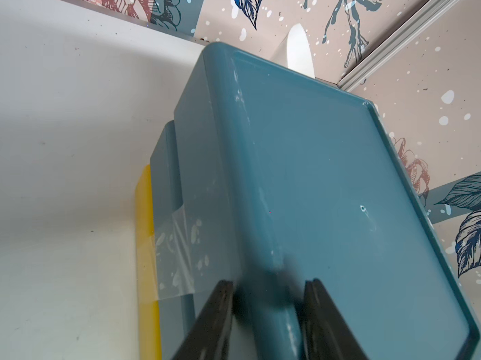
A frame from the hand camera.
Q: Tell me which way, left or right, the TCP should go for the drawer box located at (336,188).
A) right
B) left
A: A) right
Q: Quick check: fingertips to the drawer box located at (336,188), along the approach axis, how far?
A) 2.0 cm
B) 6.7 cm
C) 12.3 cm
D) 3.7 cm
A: B) 6.7 cm
